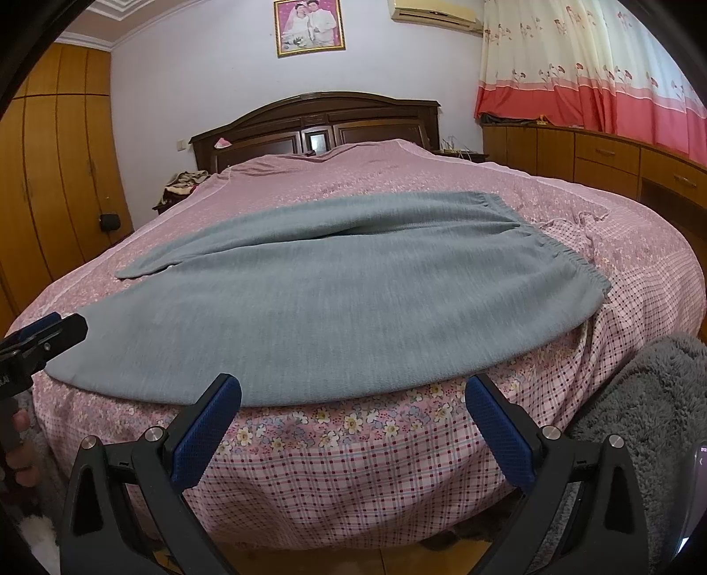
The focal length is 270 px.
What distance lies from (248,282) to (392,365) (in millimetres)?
169

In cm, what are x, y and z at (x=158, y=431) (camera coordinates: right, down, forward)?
(-6.2, 4.1, 6.2)

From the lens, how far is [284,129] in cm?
204.6

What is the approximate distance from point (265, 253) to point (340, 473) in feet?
0.785

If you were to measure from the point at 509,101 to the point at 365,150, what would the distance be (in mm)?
1510

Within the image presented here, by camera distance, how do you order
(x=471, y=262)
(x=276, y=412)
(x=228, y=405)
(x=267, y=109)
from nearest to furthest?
(x=228, y=405) < (x=276, y=412) < (x=471, y=262) < (x=267, y=109)

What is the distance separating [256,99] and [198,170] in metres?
0.864

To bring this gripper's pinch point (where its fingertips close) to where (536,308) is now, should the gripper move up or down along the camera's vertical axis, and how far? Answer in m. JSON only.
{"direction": "up", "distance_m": 0.030}

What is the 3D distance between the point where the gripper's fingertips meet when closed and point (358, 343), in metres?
0.042

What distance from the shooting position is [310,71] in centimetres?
184.8

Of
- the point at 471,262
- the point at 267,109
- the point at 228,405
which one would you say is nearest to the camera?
the point at 228,405

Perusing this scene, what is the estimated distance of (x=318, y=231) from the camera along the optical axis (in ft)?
1.089

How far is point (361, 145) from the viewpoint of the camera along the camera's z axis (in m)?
1.925

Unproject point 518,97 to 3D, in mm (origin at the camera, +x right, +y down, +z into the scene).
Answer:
(1417, -1762, 1570)

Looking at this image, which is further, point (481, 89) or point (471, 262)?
point (481, 89)

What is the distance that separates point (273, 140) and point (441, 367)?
2.533m

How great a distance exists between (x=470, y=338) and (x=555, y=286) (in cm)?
10.4

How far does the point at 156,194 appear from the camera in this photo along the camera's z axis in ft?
7.124

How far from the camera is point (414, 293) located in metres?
0.207

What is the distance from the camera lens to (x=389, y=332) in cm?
17.5

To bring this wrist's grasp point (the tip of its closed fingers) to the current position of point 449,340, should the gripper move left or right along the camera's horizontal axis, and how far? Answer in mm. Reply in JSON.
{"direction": "right", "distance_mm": 56}

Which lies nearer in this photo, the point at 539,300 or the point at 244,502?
the point at 244,502

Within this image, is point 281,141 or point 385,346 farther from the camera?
point 281,141

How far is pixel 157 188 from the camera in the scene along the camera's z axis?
214.3 centimetres

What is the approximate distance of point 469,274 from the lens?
0.720 ft

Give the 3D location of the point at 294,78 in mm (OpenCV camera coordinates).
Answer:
(-576, -2047, 1865)

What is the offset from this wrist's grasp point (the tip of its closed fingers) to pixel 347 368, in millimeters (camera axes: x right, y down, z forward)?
(-6, 3, 26)
